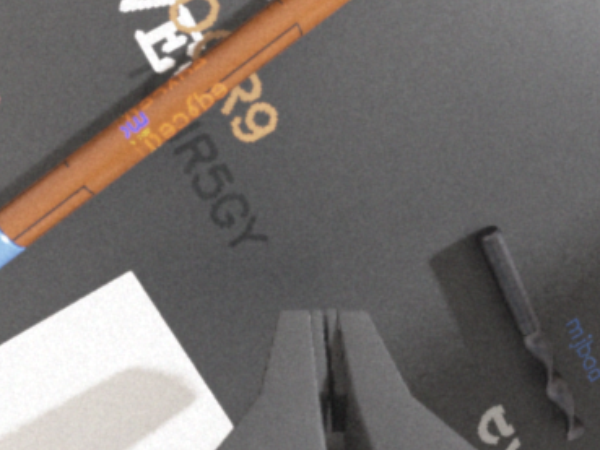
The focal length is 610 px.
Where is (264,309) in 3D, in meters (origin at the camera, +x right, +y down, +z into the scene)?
(-0.008, 0.019, 0.140)

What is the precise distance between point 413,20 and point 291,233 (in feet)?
0.178

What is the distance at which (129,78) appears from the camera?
12.3 centimetres

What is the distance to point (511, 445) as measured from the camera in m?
0.163

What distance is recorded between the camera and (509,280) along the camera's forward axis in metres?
0.145

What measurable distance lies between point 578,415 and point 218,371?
99 mm

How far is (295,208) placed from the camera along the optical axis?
136mm

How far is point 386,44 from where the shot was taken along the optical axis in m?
0.132

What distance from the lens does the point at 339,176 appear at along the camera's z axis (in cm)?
13.7

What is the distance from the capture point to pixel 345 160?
136 millimetres

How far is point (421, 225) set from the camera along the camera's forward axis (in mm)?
144

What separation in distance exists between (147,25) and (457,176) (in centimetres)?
7.7

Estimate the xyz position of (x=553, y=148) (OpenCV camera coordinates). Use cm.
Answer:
(6.1, -1.9, 14.6)

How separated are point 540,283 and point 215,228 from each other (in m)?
0.083
